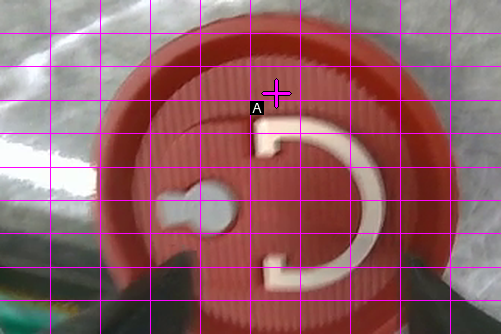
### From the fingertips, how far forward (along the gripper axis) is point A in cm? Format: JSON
{"estimate_cm": 5.3}

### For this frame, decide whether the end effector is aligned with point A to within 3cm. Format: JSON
{"estimate": true}

